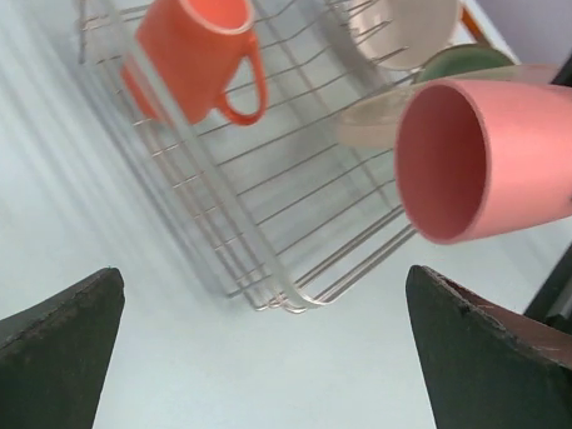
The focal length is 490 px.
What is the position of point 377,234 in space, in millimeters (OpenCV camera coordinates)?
(93, 21, 505)

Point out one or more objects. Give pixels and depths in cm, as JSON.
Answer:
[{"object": "white bowl", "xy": [406, 9], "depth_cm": 53.2}, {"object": "pale green bowl", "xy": [466, 59], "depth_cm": 51.5}, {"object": "handle", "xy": [260, 78], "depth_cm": 37.3}, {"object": "cream plate", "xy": [366, 119], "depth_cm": 41.4}]

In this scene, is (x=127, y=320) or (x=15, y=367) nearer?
(x=15, y=367)

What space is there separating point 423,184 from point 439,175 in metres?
0.010

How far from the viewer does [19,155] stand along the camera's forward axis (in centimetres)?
35.0

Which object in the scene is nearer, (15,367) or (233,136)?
(15,367)

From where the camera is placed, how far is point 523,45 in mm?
850

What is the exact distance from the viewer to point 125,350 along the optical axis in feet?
1.106

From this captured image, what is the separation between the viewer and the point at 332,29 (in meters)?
0.588

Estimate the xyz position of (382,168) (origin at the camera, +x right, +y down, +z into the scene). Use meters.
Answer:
(0.106, -0.051, 0.546)

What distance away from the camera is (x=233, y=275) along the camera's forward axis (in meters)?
0.395

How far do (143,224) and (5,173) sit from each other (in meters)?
0.103

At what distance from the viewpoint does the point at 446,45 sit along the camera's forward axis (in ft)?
1.711

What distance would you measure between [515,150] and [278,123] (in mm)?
309

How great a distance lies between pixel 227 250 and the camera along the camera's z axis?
0.408 m

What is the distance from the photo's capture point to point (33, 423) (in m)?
0.091

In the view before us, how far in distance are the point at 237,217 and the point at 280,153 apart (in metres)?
0.187

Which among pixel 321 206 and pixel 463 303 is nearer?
pixel 463 303
